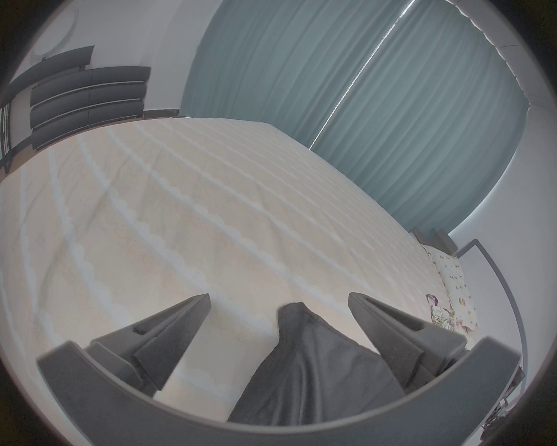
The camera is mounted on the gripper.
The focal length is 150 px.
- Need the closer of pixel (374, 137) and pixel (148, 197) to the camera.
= pixel (148, 197)
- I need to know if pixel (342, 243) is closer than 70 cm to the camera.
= Yes.
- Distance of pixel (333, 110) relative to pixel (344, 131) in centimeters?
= 19
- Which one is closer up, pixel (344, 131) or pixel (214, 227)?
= pixel (214, 227)
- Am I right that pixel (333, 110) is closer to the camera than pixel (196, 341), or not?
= No.
